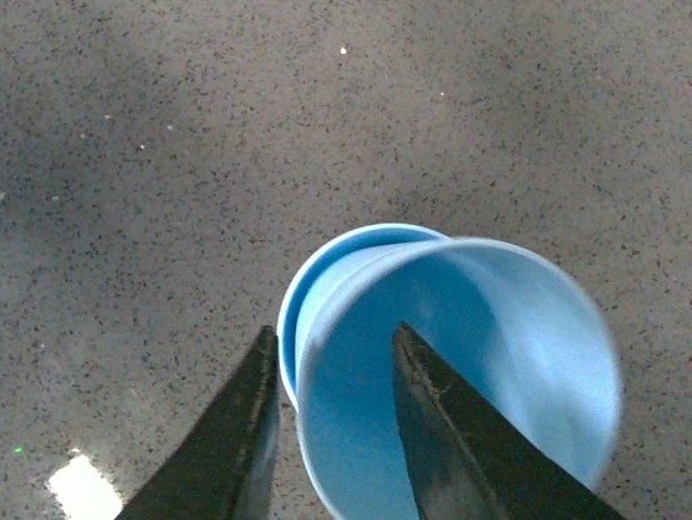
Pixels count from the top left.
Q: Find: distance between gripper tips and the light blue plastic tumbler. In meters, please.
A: 0.072 m
